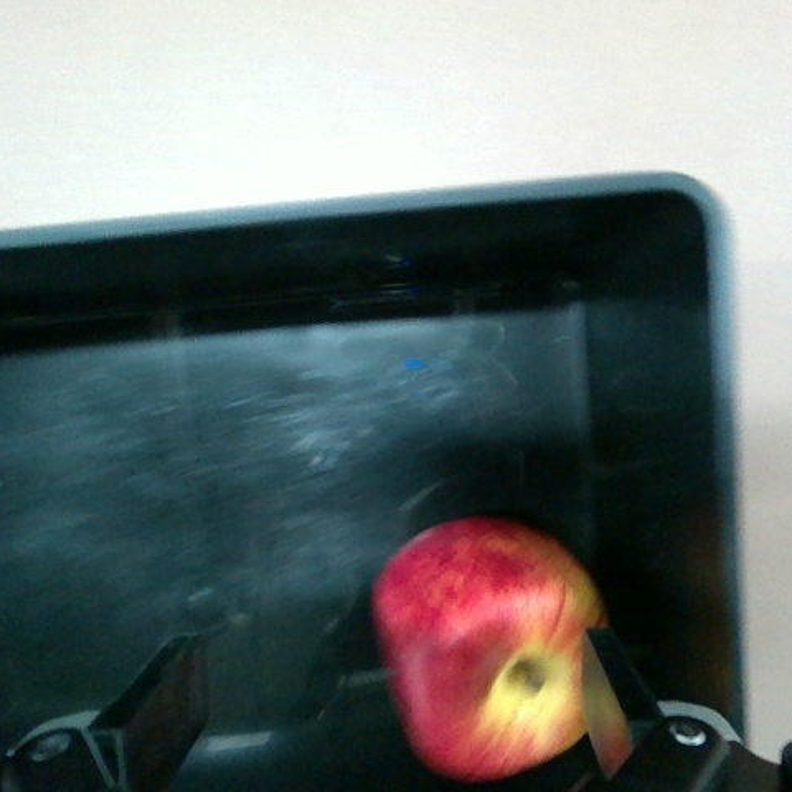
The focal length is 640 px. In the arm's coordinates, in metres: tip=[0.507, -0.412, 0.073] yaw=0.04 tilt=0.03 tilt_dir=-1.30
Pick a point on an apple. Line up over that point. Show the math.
Apple: at (485, 606)
Where the gripper would land: (401, 604)
Gap right in the picture: about 0.024 m
Gap up in the picture: about 0.003 m
Picture right, in the arm's axes = (cos(yaw), sin(yaw)) = (cos(0.04), sin(0.04)) = (0.999, 0.040)
Picture up, in the arm's axes = (-sin(yaw), cos(yaw)) = (-0.040, 0.999)
Move = gap right * picture right + gap up * picture up = 0.024 * (0.999, 0.040) + 0.003 * (-0.040, 0.999) = (0.024, 0.004) m
Goal = tip + move = (0.507, -0.412) + (0.024, 0.004) = (0.531, -0.408) m
Length of the move = sqrt(0.024^2 + 0.004^2) = 0.024 m
Lined up already (within 0.02 m)? 0.024 >= 0.02, so no
